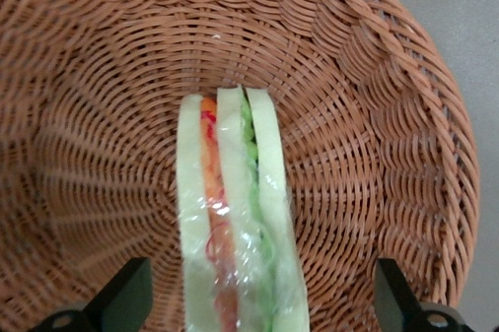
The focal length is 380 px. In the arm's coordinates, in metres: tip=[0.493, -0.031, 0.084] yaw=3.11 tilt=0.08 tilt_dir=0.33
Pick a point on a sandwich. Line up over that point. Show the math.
Sandwich: at (238, 236)
Spot straight below the gripper: (270, 250)
Gap right in the picture ≈ -0.014 m
Gap up in the picture ≈ 0.008 m
Picture right, in the arm's axes = (cos(yaw), sin(yaw)) = (cos(3.11), sin(3.11)) = (-1.000, 0.032)
Picture up, in the arm's axes = (-sin(yaw), cos(yaw)) = (-0.032, -1.000)
Move = gap right · picture right + gap up · picture up = -0.014 · (-1.000, 0.032) + 0.008 · (-0.032, -1.000) = (0.014, -0.008) m
Goal = tip + move = (0.493, -0.031) + (0.014, -0.008) = (0.507, -0.039) m
Length of the move = √(0.014² + (-0.008)²) = 0.016 m
Lined up before moving (within 0.02 m)? 0.016 < 0.02, so yes
